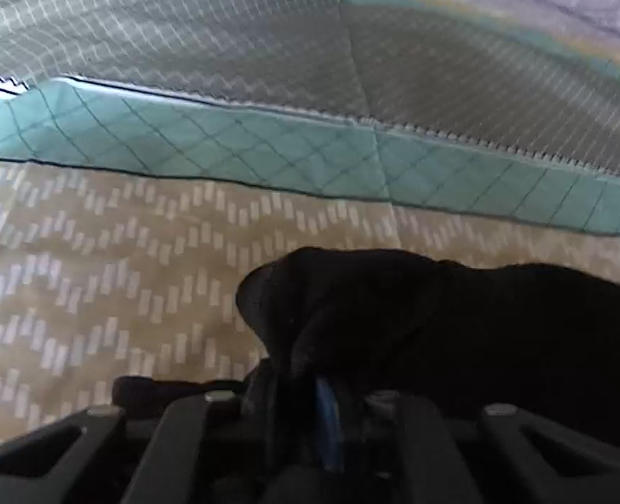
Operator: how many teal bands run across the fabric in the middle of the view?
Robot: one
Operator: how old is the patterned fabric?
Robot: can't tell from a photo
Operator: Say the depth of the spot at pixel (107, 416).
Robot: 8.9 cm
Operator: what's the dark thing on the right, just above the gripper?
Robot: a bunched-up black cloth
